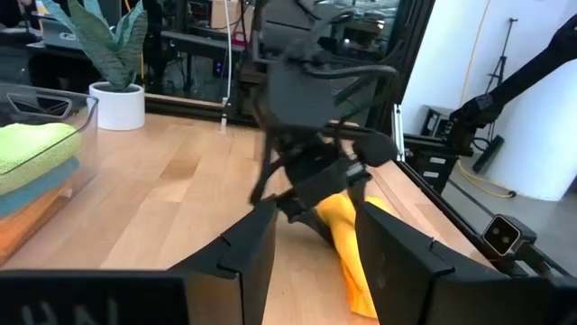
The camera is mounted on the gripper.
Depth-wise, along the approach, the green towel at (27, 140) lies in front of the fingers by 182 mm.
The horizontal offset in the image from the tool tip to the green towel is 274 mm to the left.
